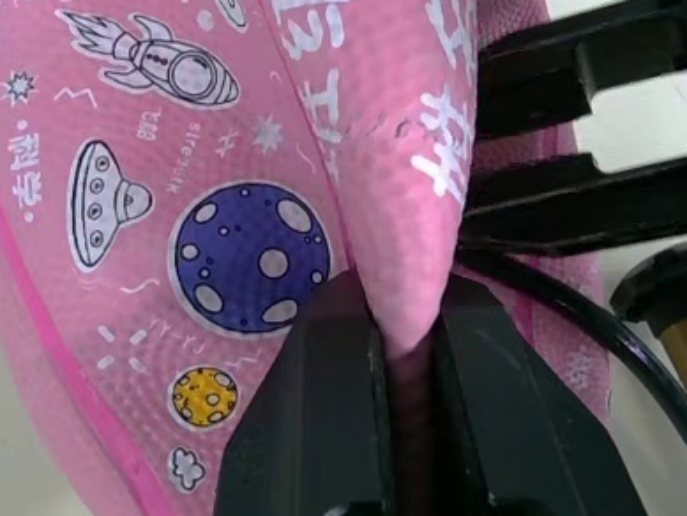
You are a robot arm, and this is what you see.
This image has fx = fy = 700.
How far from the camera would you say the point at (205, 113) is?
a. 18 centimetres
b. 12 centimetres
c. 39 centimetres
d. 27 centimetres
b. 12 centimetres

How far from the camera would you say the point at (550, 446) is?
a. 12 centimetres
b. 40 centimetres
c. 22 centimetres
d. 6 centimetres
d. 6 centimetres

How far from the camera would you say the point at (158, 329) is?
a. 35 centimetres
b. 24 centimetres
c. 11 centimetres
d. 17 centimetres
c. 11 centimetres

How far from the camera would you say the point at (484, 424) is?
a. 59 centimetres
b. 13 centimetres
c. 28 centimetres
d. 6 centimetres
d. 6 centimetres

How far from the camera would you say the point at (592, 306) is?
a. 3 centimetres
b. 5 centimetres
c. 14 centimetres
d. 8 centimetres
c. 14 centimetres

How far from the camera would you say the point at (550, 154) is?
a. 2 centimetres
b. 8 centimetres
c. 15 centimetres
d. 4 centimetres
c. 15 centimetres

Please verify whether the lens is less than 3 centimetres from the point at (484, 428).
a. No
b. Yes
a. No

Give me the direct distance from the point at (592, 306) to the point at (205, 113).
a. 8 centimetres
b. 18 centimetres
a. 8 centimetres

